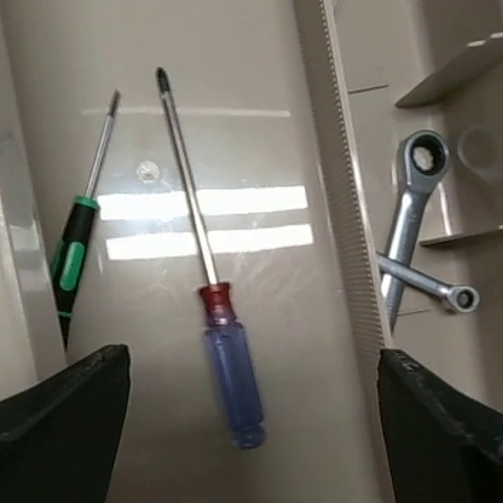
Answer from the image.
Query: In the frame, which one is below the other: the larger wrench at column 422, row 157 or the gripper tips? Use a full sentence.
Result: The gripper tips appear below the larger wrench at column 422, row 157 in the frame.
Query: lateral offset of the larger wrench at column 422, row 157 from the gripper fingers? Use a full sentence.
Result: The left/right gap between the gripper fingers and the larger wrench at column 422, row 157 measures 11.0 cm to the right.
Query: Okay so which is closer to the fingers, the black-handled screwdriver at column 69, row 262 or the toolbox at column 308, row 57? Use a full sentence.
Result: Out of the black-handled screwdriver at column 69, row 262 and the toolbox, the TCP is closer to the black-handled screwdriver.
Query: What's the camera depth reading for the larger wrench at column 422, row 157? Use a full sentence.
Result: From the viewpoint of this photo, the larger wrench at column 422, row 157 is 39.5 cm away.
